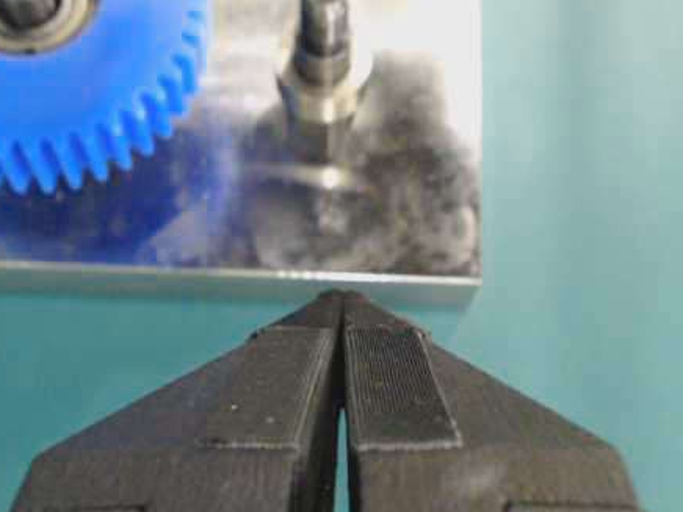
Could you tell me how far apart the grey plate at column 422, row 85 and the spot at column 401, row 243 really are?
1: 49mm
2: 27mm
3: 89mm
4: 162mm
1: 49mm
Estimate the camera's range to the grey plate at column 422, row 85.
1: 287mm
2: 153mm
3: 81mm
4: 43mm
1: 287mm
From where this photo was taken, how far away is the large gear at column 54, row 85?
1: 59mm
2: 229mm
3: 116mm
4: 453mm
2: 229mm
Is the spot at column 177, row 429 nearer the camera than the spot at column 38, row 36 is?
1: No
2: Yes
2: Yes
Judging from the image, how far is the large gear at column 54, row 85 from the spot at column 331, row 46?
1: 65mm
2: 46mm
1: 65mm
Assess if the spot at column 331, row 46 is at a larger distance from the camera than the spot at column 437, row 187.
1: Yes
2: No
2: No
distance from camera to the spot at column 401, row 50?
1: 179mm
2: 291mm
2: 291mm
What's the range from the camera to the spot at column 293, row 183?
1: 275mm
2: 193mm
1: 275mm
